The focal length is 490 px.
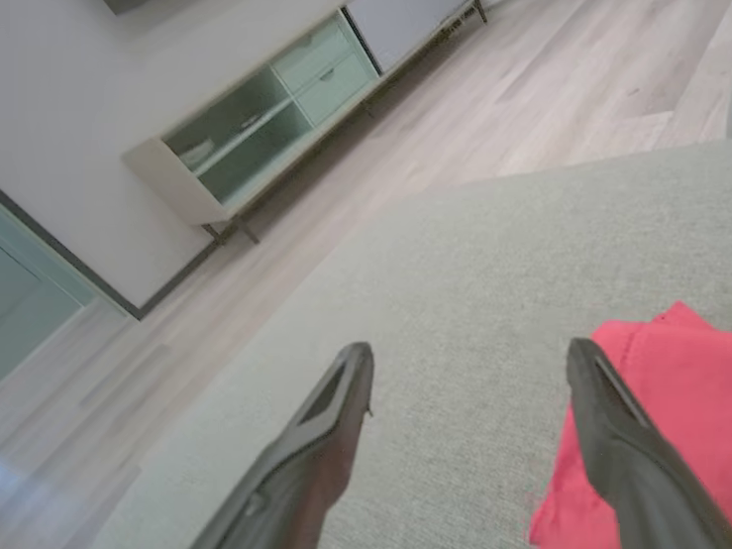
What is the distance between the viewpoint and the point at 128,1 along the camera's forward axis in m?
2.08

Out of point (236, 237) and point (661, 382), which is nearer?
point (661, 382)

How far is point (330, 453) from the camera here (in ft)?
0.27

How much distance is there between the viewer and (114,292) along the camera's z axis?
2197mm

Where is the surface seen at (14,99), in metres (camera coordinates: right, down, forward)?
(-1.213, -0.605, 1.971)

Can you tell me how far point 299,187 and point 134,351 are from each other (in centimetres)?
97.3

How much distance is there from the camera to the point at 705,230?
23.1 cm

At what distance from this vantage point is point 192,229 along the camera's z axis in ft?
7.61

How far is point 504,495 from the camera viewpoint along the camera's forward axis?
193 millimetres

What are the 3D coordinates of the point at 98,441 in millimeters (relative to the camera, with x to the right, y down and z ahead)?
(-784, 499, 1563)

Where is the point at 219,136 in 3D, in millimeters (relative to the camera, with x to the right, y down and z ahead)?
(-568, -545, 2133)

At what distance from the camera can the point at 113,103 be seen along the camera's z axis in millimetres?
2147

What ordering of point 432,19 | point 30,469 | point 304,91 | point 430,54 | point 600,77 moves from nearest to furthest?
point 600,77 < point 30,469 < point 304,91 < point 432,19 < point 430,54

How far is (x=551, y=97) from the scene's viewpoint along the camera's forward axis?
1510 millimetres

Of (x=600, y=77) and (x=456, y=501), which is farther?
(x=600, y=77)

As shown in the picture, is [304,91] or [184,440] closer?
[184,440]

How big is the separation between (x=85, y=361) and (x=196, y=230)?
0.70 meters

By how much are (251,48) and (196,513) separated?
2.46 metres

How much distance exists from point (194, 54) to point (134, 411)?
5.040ft

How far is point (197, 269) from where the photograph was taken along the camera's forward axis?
231.5 cm

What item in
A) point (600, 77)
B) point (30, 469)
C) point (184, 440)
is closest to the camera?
point (184, 440)

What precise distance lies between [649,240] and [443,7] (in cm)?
278.1

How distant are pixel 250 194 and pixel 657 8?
64.57 inches
